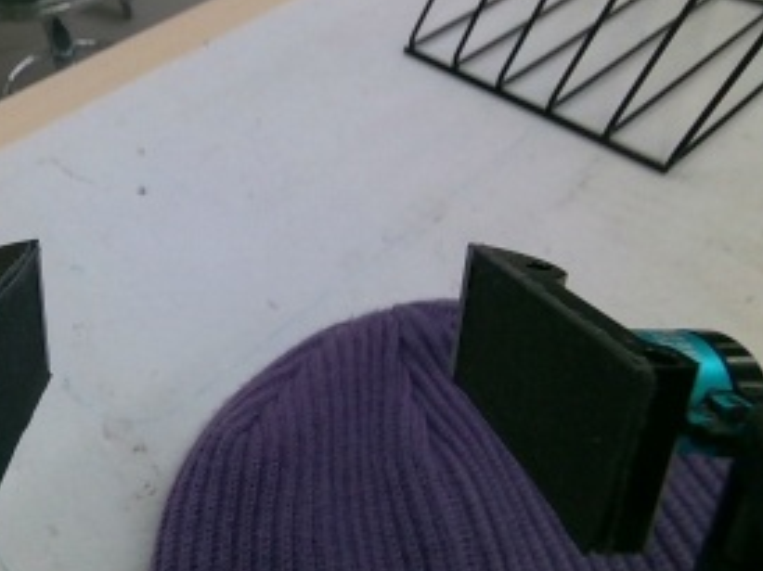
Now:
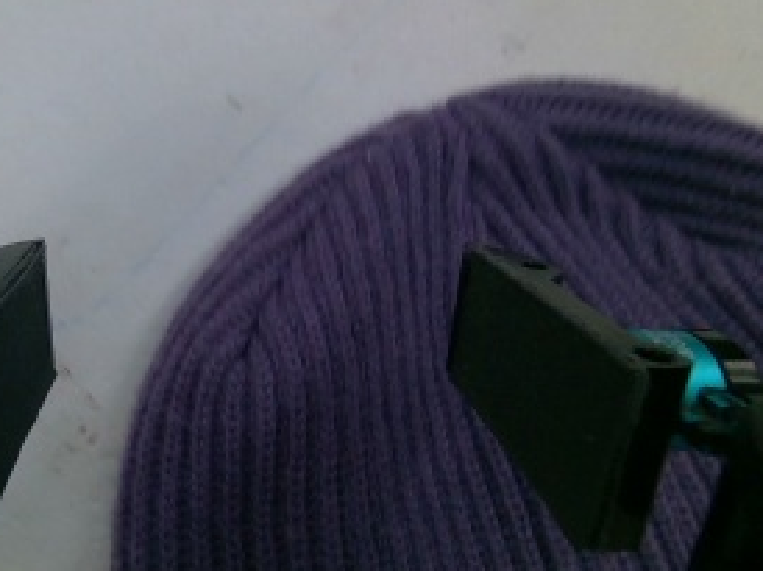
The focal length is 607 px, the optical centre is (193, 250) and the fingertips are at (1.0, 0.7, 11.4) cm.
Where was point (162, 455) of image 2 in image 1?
[192, 484]
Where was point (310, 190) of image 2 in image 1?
[303, 349]
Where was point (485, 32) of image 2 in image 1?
[439, 276]
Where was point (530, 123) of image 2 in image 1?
[440, 322]
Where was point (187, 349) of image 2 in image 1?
[217, 427]
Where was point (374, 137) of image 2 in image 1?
[345, 323]
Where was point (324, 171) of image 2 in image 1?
[313, 339]
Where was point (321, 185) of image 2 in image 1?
[310, 346]
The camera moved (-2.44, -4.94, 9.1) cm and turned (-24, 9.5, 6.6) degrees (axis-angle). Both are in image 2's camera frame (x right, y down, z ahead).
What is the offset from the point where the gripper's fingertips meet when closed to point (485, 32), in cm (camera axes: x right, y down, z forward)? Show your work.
In image 1: (439, 276)
Lens distortion: small
With the camera's turn undone = (439, 276) rotated by (24, -9.5, -6.6) degrees = (328, -9)
Disparity in x = 328 - 485 = -157 px
Pixels from centre = 328 - 193 = 135 px
Depth = (focal length * move right - pixels from centre * move ahead) / disparity = (607 * (-2.44) - 135 * 9.1) / (-157) = (-1481.08 - 1228.5) / (-157) = -2709.58 / (-157) = 17.3 cm
Right of the camera = (x - centre x) * depth / focal length = (485 - 193) * 17.3 / 607 = 8.3 cm
Down from the camera = (y - centre y) * depth / focal length = (32 - 250) * 17.3 / 607 = -6.2 cm
Offset = (right, down, depth) - fingertips = (8.3, -6.2, 17.3) - (1.0, 0.7, 11.4) = (7.3, -6.9, 5.9) cm
Between the fingers? no
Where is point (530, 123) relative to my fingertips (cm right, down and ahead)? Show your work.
In image 1: (440, 322)
Lens distortion: small
With the camera's turn undone = (440, 322) rotated by (24, -9.5, -6.6) degrees = (329, 41)
Disparity in x = 329 - 530 = -201 px
Pixels from centre = 329 - 193 = 136 px
Depth = (focal length * move right - pixels from centre * move ahead) / disparity = (607 * (-2.44) - 136 * 9.1) / (-201) = (-1481.08 - 1237.6) / (-201) = -2718.68 / (-201) = 13.5 cm
Right of the camera = (x - centre x) * depth / focal length = (530 - 193) * 13.5 / 607 = 7.5 cm
Down from the camera = (y - centre y) * depth / focal length = (123 - 250) * 13.5 / 607 = -2.8 cm
Offset = (right, down, depth) - fingertips = (7.5, -2.8, 13.5) - (1.0, 0.7, 11.4) = (6.5, -3.5, 2.1) cm
Between the fingers? no
